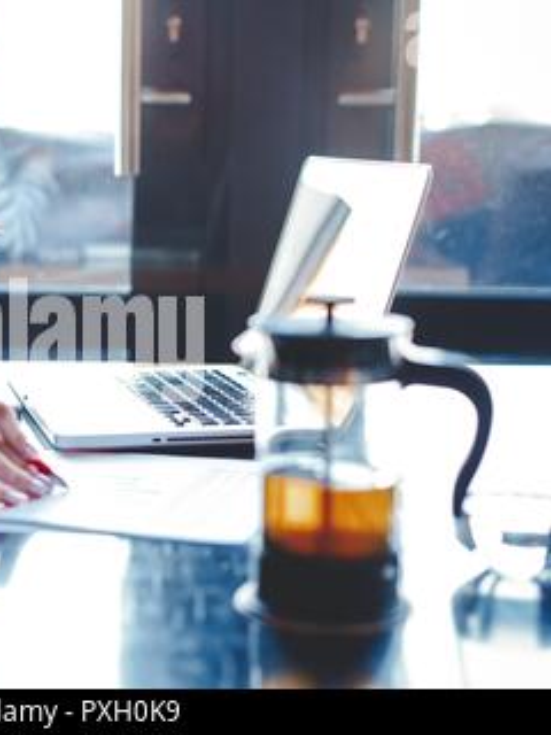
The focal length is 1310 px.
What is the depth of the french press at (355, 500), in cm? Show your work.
Edges: (337, 298), (337, 632)
True size ≈ 19.5 cm
Apparent size = 632 − 298 = 334 px
Depth = focal length × true size / apparent size = 1310 × 19.5 / 334 = 76.5 cm
